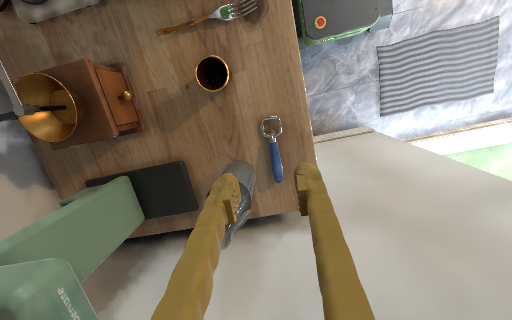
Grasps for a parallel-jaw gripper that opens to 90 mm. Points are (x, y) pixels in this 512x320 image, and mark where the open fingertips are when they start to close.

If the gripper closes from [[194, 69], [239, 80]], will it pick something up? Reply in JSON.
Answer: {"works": true}

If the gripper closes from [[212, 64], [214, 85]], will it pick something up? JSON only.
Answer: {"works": false, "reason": "too_narrow"}

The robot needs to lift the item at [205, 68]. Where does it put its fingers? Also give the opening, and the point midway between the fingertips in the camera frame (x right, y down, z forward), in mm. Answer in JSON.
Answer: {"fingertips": [[213, 97], [223, 54]], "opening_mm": 81, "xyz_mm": [-72, -162, 436]}

